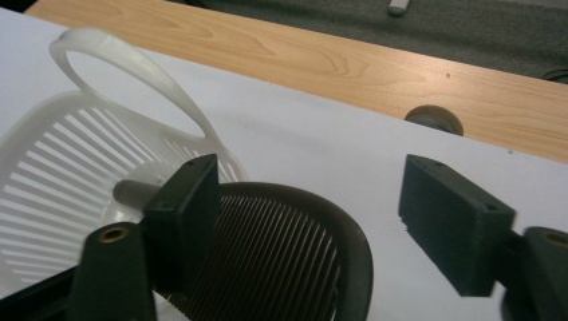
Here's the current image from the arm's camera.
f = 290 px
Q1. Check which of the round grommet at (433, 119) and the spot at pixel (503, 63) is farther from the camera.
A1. the spot at pixel (503, 63)

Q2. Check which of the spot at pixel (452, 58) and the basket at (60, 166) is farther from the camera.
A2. the spot at pixel (452, 58)

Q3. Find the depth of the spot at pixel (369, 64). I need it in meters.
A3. Somewhere near 0.293 meters.

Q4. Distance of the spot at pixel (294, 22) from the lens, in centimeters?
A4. Roughly 124.6 centimeters from the viewpoint.

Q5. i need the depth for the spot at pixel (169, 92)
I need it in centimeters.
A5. 10.6 centimeters from the camera.

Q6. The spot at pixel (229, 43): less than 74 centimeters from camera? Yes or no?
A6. yes

